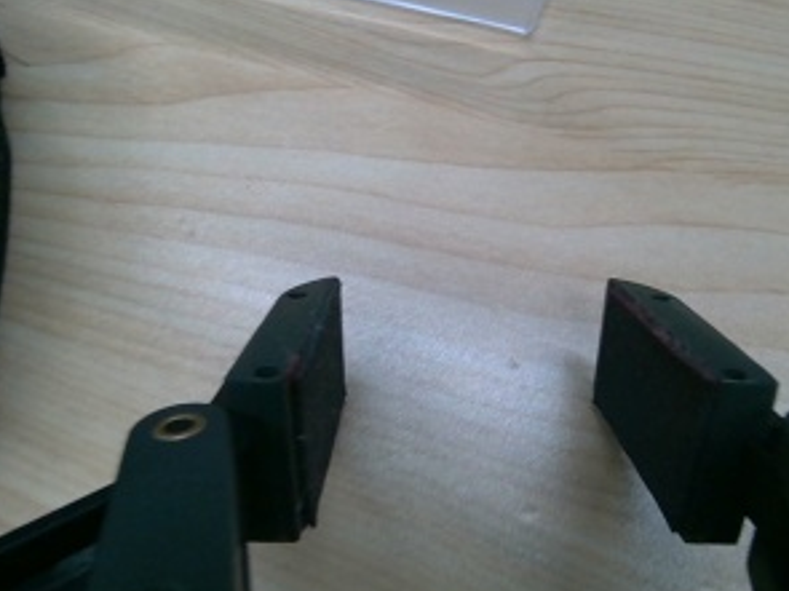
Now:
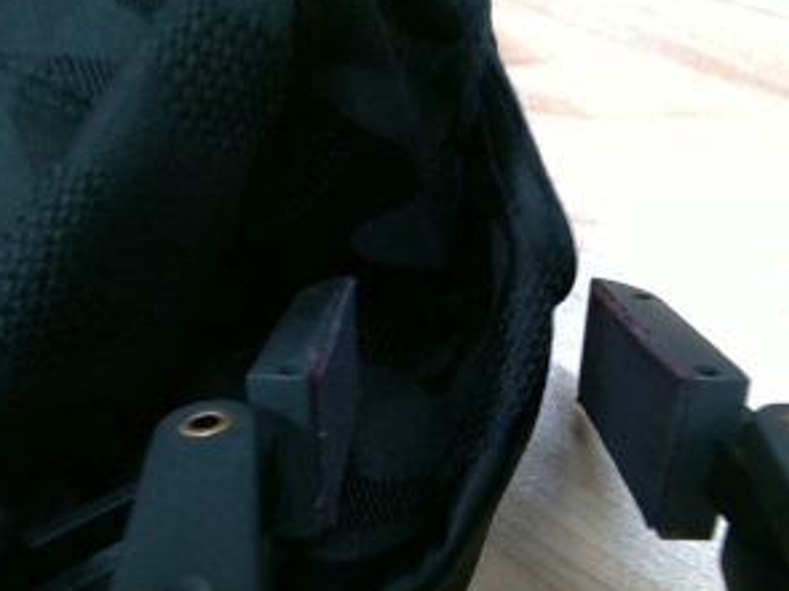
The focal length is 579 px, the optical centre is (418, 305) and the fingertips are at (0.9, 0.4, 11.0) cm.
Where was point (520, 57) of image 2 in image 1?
[89, 54]
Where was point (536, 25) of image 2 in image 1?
[109, 22]
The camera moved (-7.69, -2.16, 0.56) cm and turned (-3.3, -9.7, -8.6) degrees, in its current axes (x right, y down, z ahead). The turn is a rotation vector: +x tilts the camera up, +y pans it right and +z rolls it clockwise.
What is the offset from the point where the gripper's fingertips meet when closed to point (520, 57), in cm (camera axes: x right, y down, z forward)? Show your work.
Same point in image 1: (89, 54)
Lens distortion: small
With the camera's turn undone = (89, 54) rotated by (3.3, 9.7, 8.6) degrees = (241, -5)
Parallax in x = 241 − 520 = -279 px
Pixels from centre = 241 − 418 = -177 px
Depth = (focal length × move right − pixels from centre × move ahead) / parallax = (579 × (-7.69) − (-177) × 0.56) / (-279) = (-4452.51 − (-99.12)) / (-279) = -4353.39 / (-279) = 15.6 cm
Right of the camera = (x − centre x) × depth / focal length = (520 − 418) × 15.6 / 579 = 2.7 cm
Down from the camera = (y − centre y) × depth / focal length = (57 − 305) × 15.6 / 579 = -6.7 cm
Offset = (right, down, depth) − fingertips = (2.7, -6.7, 15.6) − (0.9, 0.4, 11.0) = (1.8, -7.1, 4.6) cm
Between the fingers? no
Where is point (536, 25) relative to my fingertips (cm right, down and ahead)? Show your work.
Same point in image 1: (109, 22)
Lens distortion: small
With the camera's turn undone = (109, 22) rotated by (3.3, 9.7, 8.6) degrees = (263, -35)
Parallax in x = 263 − 536 = -273 px
Pixels from centre = 263 − 418 = -155 px
Depth = (focal length × move right − pixels from centre × move ahead) / parallax = (579 × (-7.69) − (-155) × 0.56) / (-273) = (-4452.51 − (-86.8)) / (-273) = -4365.71 / (-273) = 16.0 cm
Right of the camera = (x − centre x) × depth / focal length = (536 − 418) × 16.0 / 579 = 3.3 cm
Down from the camera = (y − centre y) × depth / focal length = (25 − 305) × 16.0 / 579 = -7.7 cm
Offset = (right, down, depth) − fingertips = (3.3, -7.7, 16.0) − (0.9, 0.4, 11.0) = (2.4, -8.1, 5.0) cm
Between the fingers? no
